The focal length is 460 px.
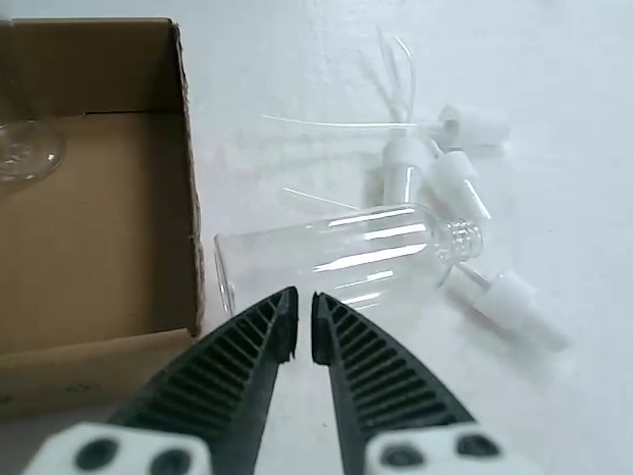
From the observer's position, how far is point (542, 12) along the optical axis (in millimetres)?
357

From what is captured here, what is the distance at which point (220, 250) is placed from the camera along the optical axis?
0.210 metres

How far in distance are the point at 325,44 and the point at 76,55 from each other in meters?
0.152

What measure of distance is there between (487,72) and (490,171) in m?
0.089

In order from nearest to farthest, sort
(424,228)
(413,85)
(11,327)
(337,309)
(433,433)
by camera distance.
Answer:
(433,433) → (337,309) → (11,327) → (424,228) → (413,85)

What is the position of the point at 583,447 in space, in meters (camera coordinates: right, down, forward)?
(0.109, 0.086, 0.186)

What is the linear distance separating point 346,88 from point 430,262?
0.124 m

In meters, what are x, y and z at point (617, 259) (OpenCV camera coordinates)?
(0.159, 0.012, 0.241)

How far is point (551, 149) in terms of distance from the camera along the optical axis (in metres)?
0.278

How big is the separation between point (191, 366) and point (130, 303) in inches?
4.14

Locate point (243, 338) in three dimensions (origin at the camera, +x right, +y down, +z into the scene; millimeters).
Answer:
(-18, 25, 112)

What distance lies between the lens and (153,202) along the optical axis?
219 mm

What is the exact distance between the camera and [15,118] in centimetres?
22.8

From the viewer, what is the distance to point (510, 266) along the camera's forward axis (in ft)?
0.749

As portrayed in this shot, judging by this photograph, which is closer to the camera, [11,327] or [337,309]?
[337,309]

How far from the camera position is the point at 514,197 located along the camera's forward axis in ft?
0.829

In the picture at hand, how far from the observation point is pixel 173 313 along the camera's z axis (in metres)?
0.193

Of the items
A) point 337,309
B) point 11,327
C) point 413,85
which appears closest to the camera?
point 337,309

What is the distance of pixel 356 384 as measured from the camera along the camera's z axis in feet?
0.313

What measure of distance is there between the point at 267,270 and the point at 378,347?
107 mm

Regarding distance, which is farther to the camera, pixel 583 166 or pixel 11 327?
pixel 583 166

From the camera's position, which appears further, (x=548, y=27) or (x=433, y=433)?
(x=548, y=27)

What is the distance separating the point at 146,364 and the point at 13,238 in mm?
104
